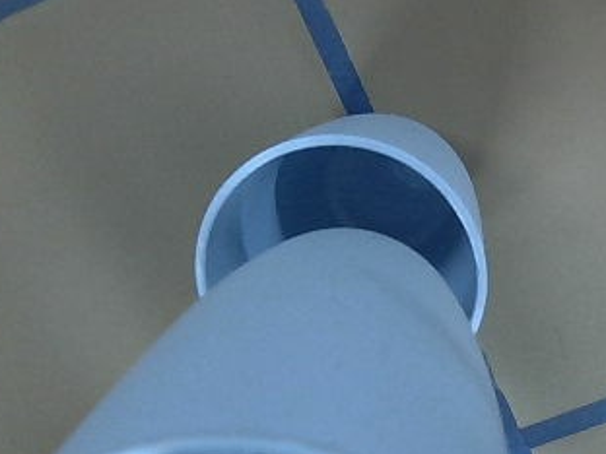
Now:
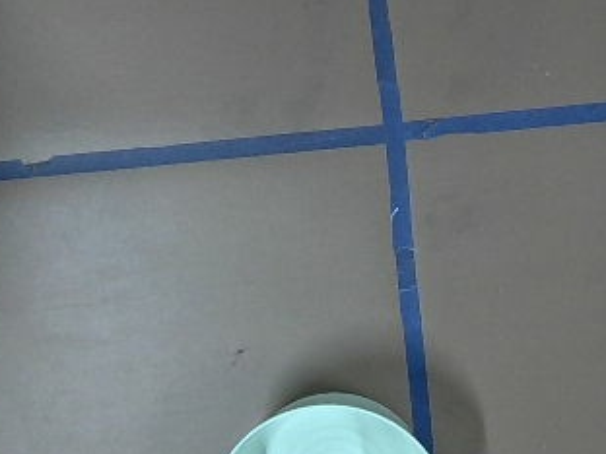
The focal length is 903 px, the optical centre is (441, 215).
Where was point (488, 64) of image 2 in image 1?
out of view
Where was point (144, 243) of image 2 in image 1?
out of view
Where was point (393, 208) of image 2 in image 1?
out of view
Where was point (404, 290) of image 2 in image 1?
out of view
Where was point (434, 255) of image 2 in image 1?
out of view
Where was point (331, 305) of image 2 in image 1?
out of view
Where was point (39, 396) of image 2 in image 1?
out of view
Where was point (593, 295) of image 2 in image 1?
out of view
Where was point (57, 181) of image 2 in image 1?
out of view
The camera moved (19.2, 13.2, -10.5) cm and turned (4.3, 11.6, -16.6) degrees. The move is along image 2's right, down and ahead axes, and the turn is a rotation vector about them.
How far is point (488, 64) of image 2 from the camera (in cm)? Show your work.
Same point in image 1: out of view, so can't triangulate
Estimated depth ≈ 46.2 cm
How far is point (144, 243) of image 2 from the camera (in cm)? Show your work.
Same point in image 1: out of view, so can't triangulate
Estimated depth ≈ 47.3 cm
